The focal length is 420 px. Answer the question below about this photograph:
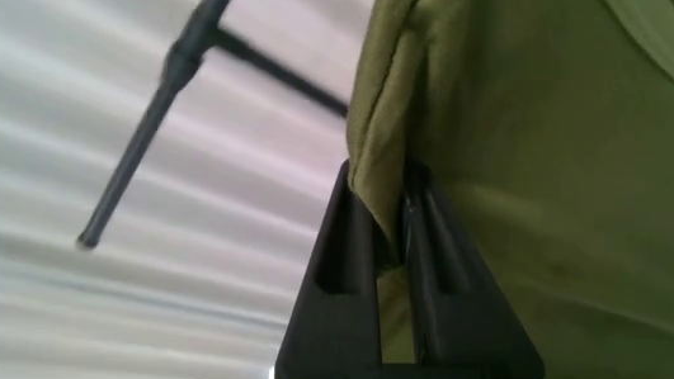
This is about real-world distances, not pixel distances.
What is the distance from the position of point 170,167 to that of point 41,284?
624 mm

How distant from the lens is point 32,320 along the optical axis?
1.450m

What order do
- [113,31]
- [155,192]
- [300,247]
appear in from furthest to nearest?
[300,247], [155,192], [113,31]

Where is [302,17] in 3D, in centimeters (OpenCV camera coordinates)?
(-9.1, -45.6, 106.9)

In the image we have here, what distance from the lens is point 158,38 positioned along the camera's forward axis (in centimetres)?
100.5

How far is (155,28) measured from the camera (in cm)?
98.8

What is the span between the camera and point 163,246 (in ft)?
4.572

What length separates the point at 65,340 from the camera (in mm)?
1546

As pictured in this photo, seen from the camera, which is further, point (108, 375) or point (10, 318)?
point (108, 375)

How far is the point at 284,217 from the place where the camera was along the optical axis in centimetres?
145.9

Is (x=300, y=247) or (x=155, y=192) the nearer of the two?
(x=155, y=192)

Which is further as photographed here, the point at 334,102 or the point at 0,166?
the point at 0,166

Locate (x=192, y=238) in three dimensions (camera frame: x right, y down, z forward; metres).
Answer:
(-0.491, 0.167, 1.403)

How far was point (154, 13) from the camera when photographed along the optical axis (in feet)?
3.176

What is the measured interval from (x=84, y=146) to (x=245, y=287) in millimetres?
768

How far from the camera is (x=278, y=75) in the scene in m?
0.465

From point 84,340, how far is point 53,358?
0.146 meters

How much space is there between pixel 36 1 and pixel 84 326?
3.744 feet

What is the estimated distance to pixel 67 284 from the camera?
54.83 inches

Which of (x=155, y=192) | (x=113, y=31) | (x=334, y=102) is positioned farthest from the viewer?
(x=155, y=192)

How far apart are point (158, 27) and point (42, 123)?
1.330ft

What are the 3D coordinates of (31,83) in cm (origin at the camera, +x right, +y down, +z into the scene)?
(-74.9, -26.2, 100.1)

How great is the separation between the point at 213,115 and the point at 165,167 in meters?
0.224
